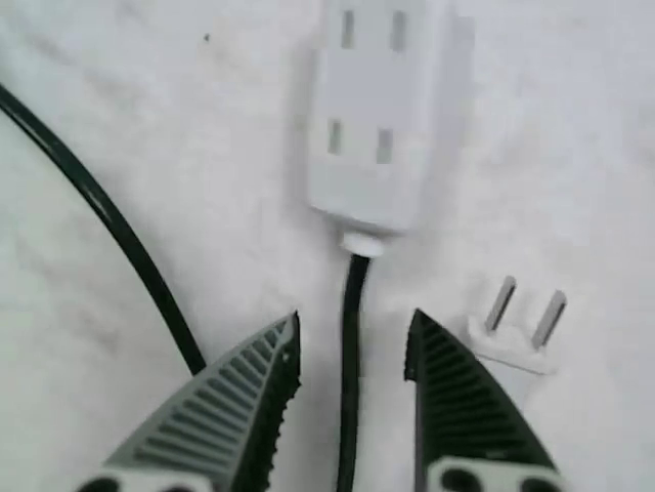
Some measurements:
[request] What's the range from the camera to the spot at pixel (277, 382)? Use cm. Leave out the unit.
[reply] 10.7
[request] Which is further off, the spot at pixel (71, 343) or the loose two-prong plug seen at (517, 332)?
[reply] spot at pixel (71, 343)
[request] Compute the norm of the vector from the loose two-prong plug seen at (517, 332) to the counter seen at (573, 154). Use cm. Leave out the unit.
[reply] 5.0
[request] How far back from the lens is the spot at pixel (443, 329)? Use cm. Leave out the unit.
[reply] 11.6
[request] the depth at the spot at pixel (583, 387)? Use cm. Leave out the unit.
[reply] 13.2
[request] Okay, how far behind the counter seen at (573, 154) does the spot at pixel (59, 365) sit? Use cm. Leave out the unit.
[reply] 4.0
